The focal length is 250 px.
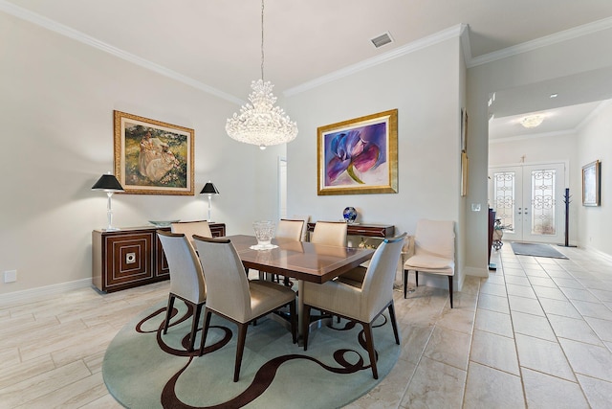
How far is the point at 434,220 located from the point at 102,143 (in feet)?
15.2

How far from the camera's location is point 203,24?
9.90 ft

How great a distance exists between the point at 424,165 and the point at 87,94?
182 inches

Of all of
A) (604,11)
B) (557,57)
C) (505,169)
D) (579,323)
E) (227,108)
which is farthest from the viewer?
(505,169)

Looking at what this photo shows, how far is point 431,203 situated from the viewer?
337 centimetres

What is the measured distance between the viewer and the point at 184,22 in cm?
300

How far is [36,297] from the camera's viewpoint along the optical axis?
2963 mm

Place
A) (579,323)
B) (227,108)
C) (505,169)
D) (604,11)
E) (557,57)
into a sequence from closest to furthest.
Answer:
1. (579,323)
2. (604,11)
3. (557,57)
4. (227,108)
5. (505,169)

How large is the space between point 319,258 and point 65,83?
3.89 metres

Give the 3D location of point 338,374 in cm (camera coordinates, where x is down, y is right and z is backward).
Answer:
(112, 21, -165)

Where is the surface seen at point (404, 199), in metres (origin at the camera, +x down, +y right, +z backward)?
(-0.07, 1.42, -3.58)

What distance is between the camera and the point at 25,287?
2.92 m

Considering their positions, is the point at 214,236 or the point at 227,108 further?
the point at 227,108

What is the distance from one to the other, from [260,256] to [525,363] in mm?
2079

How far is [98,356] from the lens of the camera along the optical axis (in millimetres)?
1871

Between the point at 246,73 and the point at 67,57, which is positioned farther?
the point at 246,73

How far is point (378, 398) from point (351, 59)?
13.5ft

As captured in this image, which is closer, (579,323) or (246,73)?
(579,323)

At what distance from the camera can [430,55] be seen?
335 centimetres

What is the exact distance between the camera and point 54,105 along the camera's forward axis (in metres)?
3.09

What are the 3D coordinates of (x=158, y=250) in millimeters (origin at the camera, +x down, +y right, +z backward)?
(661, -2129, -3594)

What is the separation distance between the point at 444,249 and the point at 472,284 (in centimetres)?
87

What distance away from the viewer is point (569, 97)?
12.9ft
